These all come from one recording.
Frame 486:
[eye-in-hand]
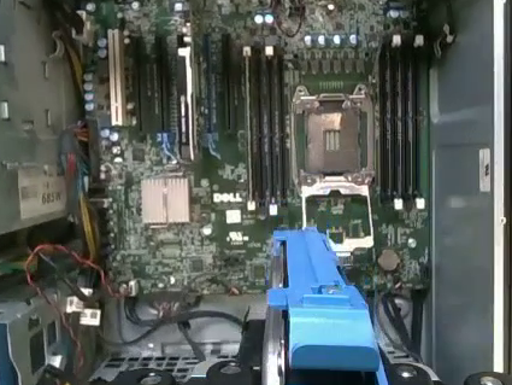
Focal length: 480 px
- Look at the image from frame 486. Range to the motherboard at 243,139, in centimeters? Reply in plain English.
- It's 44.8 centimetres away.
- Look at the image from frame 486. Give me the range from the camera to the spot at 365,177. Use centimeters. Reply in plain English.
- Depth: 44.7 centimetres.
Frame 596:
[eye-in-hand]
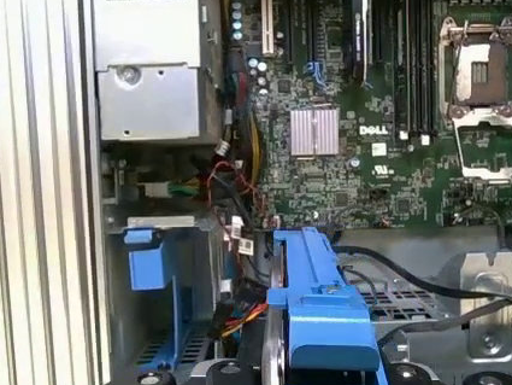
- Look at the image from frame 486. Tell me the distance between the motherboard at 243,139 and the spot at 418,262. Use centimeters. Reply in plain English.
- It comes to 20.6 centimetres.
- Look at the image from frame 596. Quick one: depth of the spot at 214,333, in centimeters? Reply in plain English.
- Close to 28.2 centimetres.
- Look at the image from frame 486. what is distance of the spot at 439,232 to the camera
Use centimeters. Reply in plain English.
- 43.7 centimetres or so.
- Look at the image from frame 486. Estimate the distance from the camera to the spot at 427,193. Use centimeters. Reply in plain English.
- Roughly 44.8 centimetres from the viewpoint.
